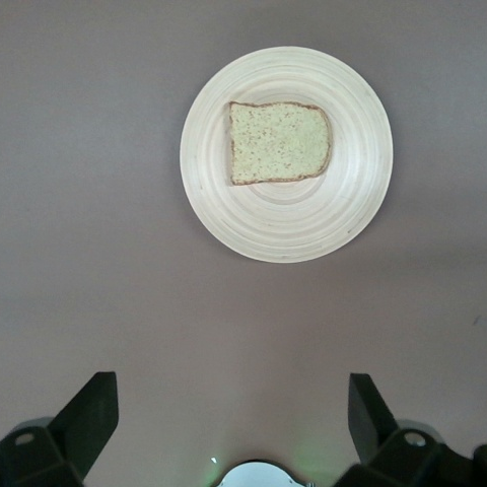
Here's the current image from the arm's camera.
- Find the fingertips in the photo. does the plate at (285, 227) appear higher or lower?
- The plate at (285, 227) is higher in the photo.
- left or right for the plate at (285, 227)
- In this image, the plate at (285, 227) sits on the gripper's right.
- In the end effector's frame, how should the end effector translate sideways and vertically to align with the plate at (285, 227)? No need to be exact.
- To line the gripper up with the plate at (285, 227) in its own frame, it should move 5 centimetres to the right and 5 centimetres up.
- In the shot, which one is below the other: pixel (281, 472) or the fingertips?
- Pixel (281, 472) appears below the fingertips in the shot.
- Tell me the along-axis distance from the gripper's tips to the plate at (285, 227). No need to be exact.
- The axial distance from the jaws to the plate at (285, 227) is 44 centimetres.
